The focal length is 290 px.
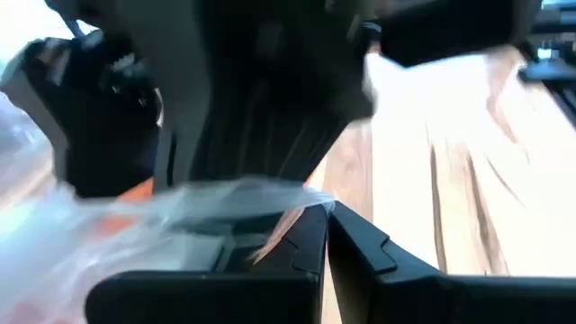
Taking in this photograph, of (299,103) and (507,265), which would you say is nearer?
(299,103)

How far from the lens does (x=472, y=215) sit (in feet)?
0.72

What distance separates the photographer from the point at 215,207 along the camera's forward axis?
0.07m

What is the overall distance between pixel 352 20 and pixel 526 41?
1.496 ft

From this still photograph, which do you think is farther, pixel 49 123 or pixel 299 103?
pixel 49 123

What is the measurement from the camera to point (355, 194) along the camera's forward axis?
0.25 meters

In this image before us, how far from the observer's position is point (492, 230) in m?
0.21

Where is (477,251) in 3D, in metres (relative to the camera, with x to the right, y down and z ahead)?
(0.131, 0.061, 0.202)

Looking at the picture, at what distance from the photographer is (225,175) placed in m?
0.07

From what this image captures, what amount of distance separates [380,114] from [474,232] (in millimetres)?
153

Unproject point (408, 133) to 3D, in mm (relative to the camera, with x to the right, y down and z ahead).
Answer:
(118, -31, 291)

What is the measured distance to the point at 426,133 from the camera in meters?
0.29

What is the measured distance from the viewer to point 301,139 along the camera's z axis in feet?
0.26

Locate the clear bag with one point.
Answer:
(292, 196)

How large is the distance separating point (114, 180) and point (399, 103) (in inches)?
11.73

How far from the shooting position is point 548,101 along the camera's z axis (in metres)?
0.30

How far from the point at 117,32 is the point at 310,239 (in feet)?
0.32

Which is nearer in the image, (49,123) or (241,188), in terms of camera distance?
(241,188)
